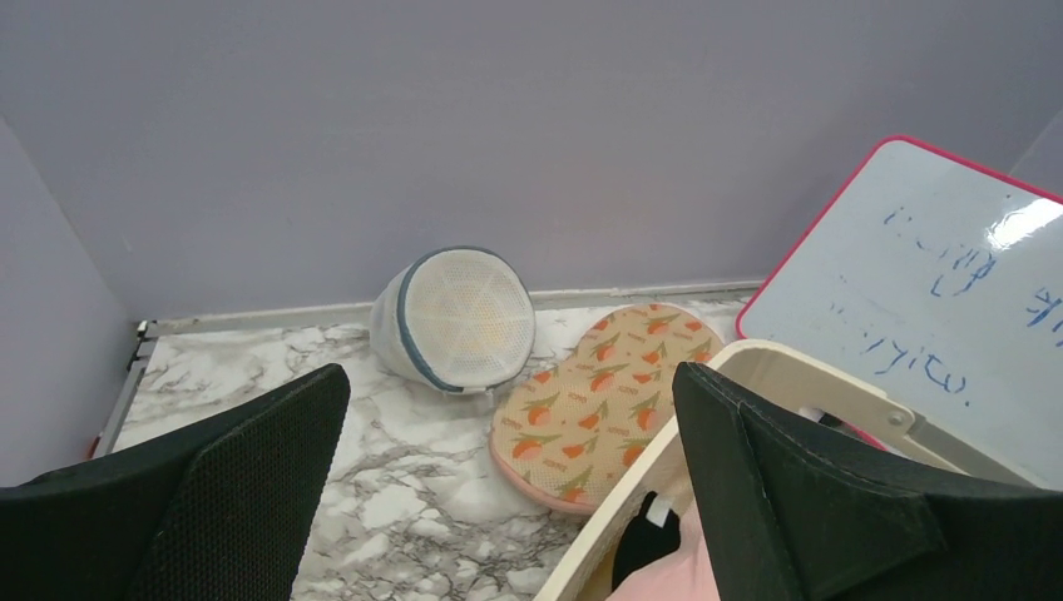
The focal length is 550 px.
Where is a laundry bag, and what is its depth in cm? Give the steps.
Location: (451, 318)
Edges: (371, 320), (534, 320)
Size in pixels = 534 − 371 = 163 px
Actual size ≈ 17.9 cm
Depth = focal length × actual size / size in pixels = 550 × 17.9 / 163 = 60.4 cm
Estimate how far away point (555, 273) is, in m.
0.74
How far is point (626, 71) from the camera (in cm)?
56.1
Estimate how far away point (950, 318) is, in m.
0.56
